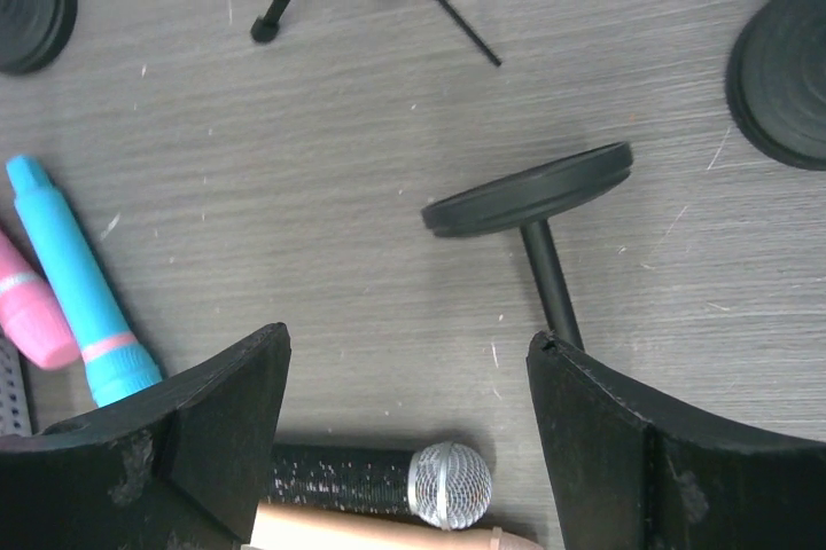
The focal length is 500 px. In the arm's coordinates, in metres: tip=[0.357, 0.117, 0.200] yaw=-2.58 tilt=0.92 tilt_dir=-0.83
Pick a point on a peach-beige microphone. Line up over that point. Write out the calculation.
Peach-beige microphone: at (291, 527)
Where the gripper would land: (473, 315)
Error right in the picture ≈ -0.118 m
Error up in the picture ≈ -0.143 m
Picture right, in the arm's axes = (cos(yaw), sin(yaw)) = (cos(-2.58), sin(-2.58)) = (-0.846, -0.533)
Picture up, in the arm's axes = (-sin(yaw), cos(yaw)) = (0.533, -0.846)
Move = error right × picture right + error up × picture up = -0.118 × (-0.846, -0.533) + (-0.143) × (0.533, -0.846) = (0.024, 0.184) m
Target = tip + move = (0.357, 0.117) + (0.024, 0.184) = (0.381, 0.301) m
Length of the move = √(0.024² + 0.184²) = 0.186 m
Lined up before moving (within 0.02 m)? 0.186 ≥ 0.02, so no
